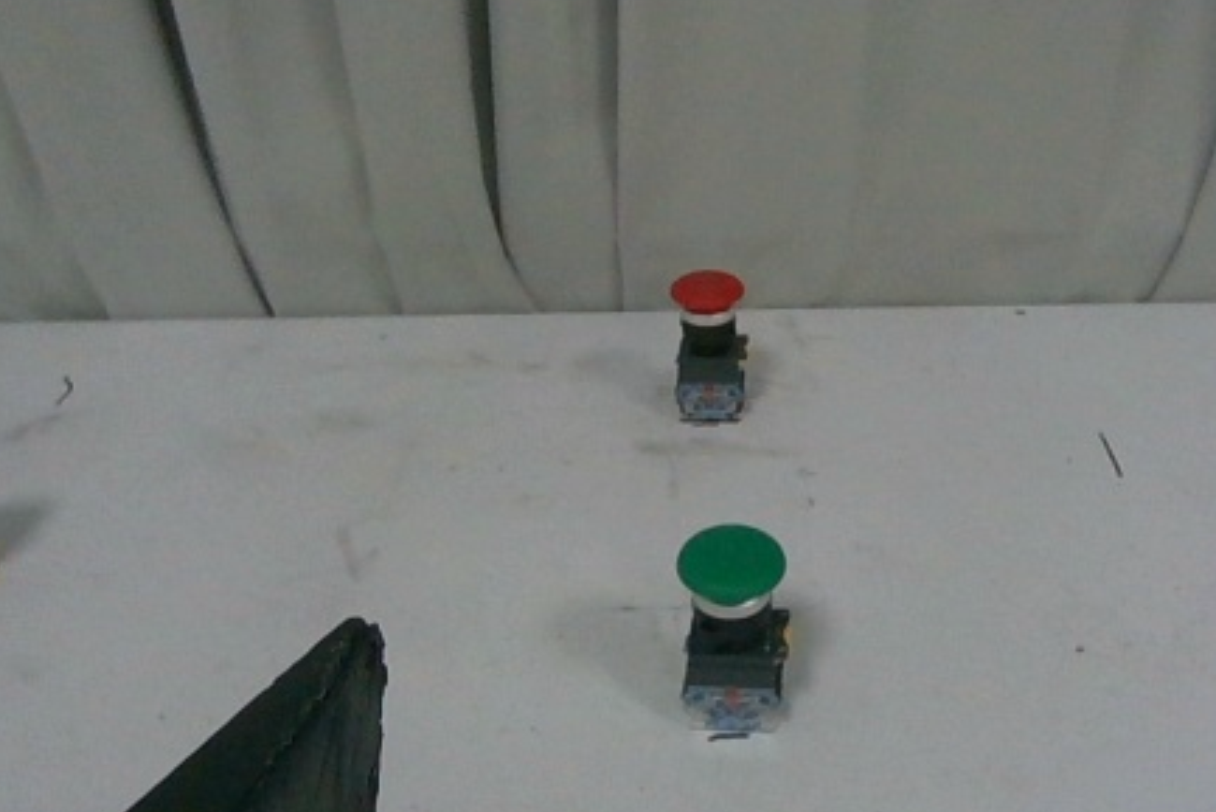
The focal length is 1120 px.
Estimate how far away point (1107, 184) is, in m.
0.64
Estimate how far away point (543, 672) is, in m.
0.45
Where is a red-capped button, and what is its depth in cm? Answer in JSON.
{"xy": [706, 290], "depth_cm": 57.3}
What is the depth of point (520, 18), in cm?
58.3
